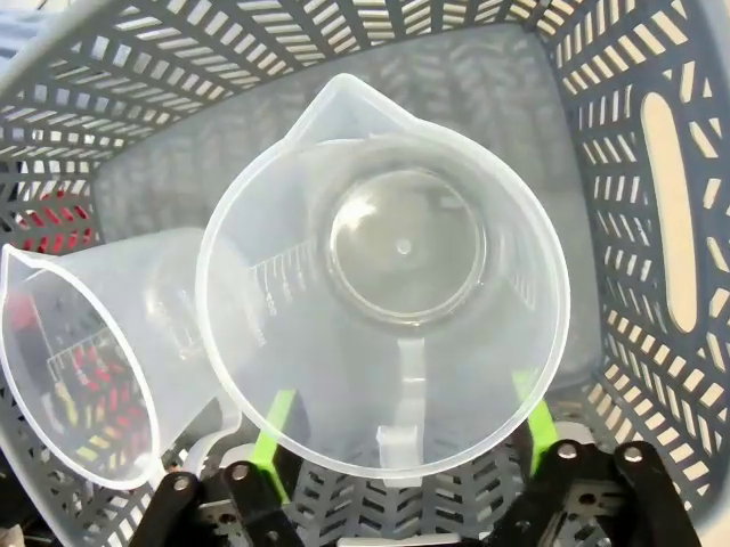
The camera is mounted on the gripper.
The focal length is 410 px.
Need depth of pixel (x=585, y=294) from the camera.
In this image, the depth of pixel (x=585, y=294) is roughly 20 centimeters.
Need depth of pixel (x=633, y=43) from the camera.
In this image, the depth of pixel (x=633, y=43) is roughly 10 centimeters.
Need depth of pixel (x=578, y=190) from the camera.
In this image, the depth of pixel (x=578, y=190) is roughly 19 centimeters.
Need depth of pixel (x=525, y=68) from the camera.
In this image, the depth of pixel (x=525, y=68) is roughly 18 centimeters.
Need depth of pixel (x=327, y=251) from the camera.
In this image, the depth of pixel (x=327, y=251) is roughly 21 centimeters.
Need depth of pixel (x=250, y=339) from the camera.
In this image, the depth of pixel (x=250, y=339) is roughly 13 centimeters.
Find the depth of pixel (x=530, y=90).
The photo places pixel (x=530, y=90) at a depth of 18 centimeters.
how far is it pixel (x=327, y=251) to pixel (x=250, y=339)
The Euclidean distance from pixel (x=327, y=251) to pixel (x=250, y=339) measures 9 centimeters.
